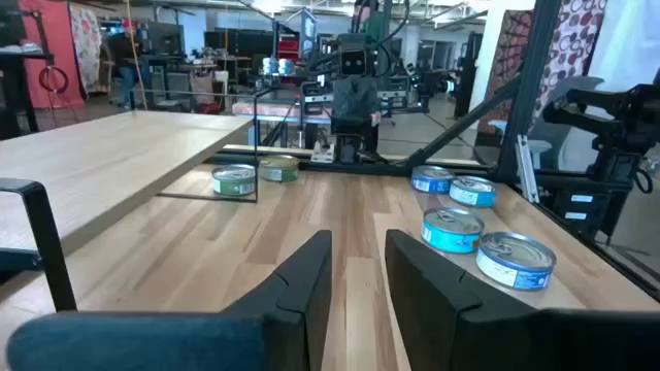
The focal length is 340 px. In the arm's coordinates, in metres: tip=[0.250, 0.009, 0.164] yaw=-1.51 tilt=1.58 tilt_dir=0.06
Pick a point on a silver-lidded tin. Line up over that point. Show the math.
Silver-lidded tin: pixel (517, 261)
Going straight down, the gripper lands: below the picture
Error right in the picture ≈ 0.214 m
Error up in the picture ≈ 0.244 m
Picture right, in the arm's axes = (cos(yaw), sin(yaw)) = (cos(-1.51), sin(-1.51)) = (0.061, -0.998)
Picture up, in the arm's axes = (-sin(yaw), cos(yaw)) = (0.998, 0.061)
Move = error right * picture right + error up * picture up = 0.214 * (0.061, -0.998) + 0.244 * (0.998, 0.061) = (0.257, -0.199) m
Goal = tip + move = (0.250, 0.009) + (0.257, -0.199) = (0.507, -0.190) m
Distance to move = sqrt(0.257^2 + (-0.199)^2) = 0.325 m
Already lined up (within 0.02 m)? 0.325 >= 0.02, so no
